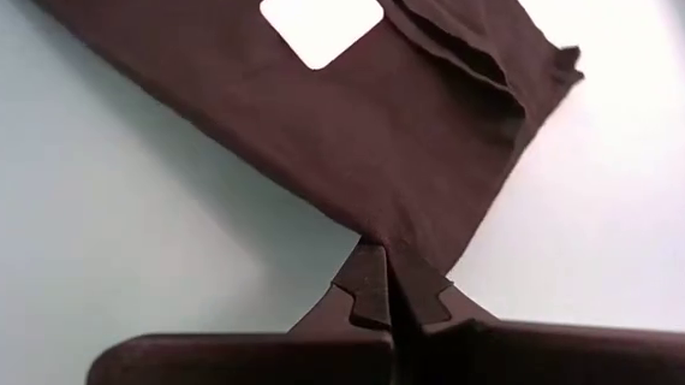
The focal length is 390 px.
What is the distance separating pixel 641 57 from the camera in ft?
0.87

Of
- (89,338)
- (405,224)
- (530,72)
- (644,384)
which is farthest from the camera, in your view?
(530,72)

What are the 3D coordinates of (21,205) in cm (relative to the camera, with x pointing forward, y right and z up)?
(10.3, -8.7, -0.3)

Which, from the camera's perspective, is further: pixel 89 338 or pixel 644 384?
pixel 89 338

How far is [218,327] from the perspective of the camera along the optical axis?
114 mm

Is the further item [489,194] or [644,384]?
[489,194]

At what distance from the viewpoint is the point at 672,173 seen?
0.23 metres

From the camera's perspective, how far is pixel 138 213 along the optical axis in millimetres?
114

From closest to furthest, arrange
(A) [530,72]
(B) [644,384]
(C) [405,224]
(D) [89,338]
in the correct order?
(B) [644,384] → (D) [89,338] → (C) [405,224] → (A) [530,72]

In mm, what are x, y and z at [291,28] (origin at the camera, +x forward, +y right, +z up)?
(152, -20, 65)

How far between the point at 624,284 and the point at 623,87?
13.0 centimetres

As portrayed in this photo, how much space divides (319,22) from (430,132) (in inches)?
2.54

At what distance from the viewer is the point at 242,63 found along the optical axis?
0.14 metres

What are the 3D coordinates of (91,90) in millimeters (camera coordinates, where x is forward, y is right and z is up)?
(119, -78, 32)

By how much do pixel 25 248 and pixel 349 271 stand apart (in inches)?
3.46

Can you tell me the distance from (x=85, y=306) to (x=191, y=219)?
0.04 meters

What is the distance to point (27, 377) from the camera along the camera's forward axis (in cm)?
9.4

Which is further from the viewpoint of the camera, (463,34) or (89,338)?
(463,34)

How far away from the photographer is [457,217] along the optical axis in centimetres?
15.3

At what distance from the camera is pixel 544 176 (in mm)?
184

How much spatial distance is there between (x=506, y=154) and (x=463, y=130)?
0.077ft

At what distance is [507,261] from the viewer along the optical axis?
0.523ft

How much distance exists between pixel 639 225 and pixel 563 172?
58 millimetres
